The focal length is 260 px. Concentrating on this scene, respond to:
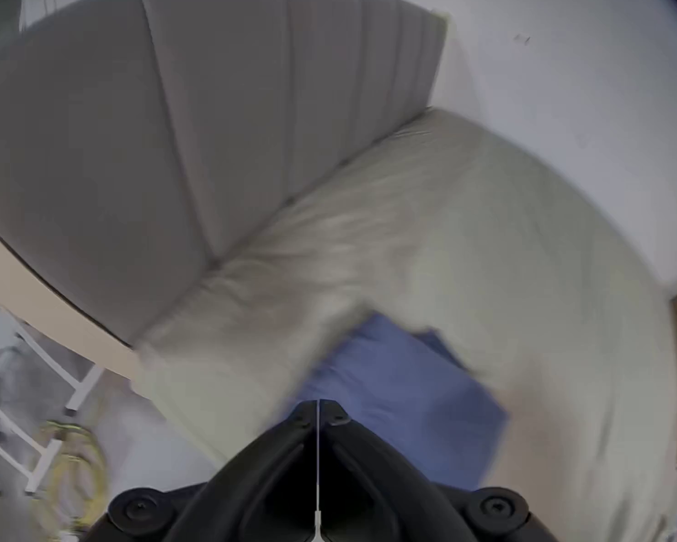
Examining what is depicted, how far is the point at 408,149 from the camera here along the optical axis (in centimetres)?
58.8

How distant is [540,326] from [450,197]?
0.295 m

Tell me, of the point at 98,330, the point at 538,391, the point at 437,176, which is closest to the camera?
the point at 98,330

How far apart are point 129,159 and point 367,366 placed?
0.286 metres

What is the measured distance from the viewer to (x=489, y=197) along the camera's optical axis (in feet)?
1.712

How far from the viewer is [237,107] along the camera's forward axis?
0.228 m

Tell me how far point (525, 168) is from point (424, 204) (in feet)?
1.859

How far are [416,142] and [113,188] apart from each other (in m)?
0.665

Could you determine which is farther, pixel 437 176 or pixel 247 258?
pixel 437 176

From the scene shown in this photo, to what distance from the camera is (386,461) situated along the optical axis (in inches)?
2.32

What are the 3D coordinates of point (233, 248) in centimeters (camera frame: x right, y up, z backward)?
(-15.0, 3.5, -35.3)

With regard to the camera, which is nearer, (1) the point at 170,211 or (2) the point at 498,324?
(1) the point at 170,211

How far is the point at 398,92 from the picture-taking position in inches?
20.87

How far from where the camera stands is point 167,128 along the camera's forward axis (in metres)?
0.177

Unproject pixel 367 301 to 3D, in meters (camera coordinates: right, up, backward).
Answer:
(0.037, -0.039, -0.328)

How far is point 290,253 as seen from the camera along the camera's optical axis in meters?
0.357

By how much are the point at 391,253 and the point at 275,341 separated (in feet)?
0.688

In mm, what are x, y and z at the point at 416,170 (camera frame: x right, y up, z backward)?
(170, 220, -531)

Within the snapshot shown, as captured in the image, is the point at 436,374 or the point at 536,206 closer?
the point at 436,374

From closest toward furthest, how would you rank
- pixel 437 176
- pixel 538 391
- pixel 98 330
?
pixel 98 330, pixel 538 391, pixel 437 176

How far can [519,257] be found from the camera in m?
0.425

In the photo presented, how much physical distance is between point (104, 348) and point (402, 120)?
2.679ft

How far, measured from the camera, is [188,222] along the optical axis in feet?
0.850
